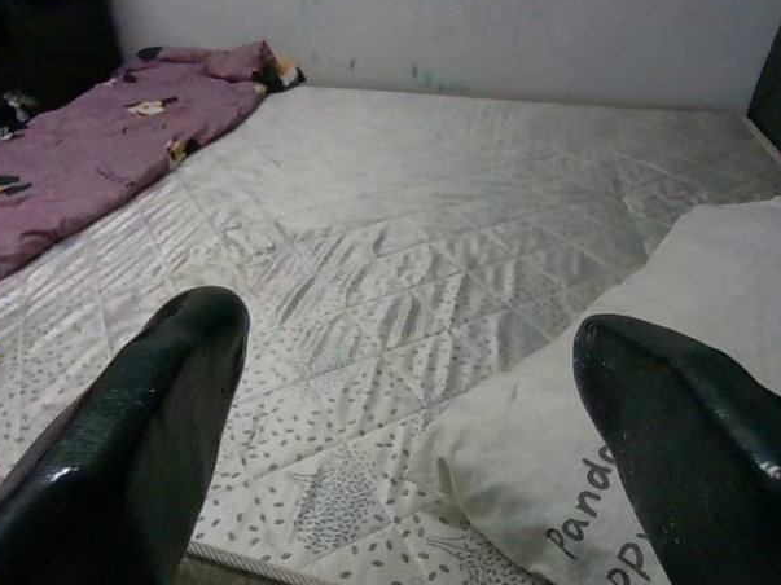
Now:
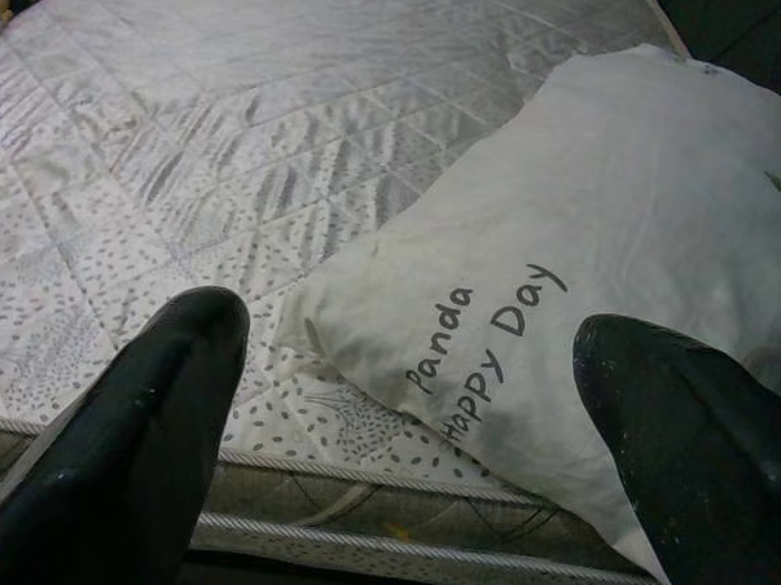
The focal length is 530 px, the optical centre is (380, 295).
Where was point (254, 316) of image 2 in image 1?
[376, 445]
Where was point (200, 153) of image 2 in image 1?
[330, 279]
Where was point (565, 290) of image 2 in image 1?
hidden
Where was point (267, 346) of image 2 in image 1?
[389, 478]
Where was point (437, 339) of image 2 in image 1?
[584, 498]
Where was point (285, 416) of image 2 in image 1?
[405, 558]
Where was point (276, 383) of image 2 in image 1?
[397, 520]
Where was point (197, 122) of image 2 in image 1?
[329, 250]
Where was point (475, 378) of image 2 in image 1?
[631, 549]
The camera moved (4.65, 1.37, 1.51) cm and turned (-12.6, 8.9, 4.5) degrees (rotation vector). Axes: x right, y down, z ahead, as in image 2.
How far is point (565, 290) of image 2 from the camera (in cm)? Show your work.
Same point in image 1: hidden, so can't triangulate
Estimated depth: about 37.1 cm
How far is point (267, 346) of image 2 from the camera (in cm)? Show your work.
Same point in image 1: (389, 478)
Lens distortion: small
With the camera's turn undone = (389, 478) rotated by (12.6, -8.9, -4.5) degrees = (317, 358)
Disparity in x = 317 - 267 = 50 px
Pixels from centre = 317 - 380 = -63 px
Depth = (focal length * move right - pixels from centre * move ahead) / disparity = (530 * 4.65 - (-63) * 1.51) / 50 = (2464.5 - (-95.13)) / 50 = 2559.63 / 50 = 51.2 cm
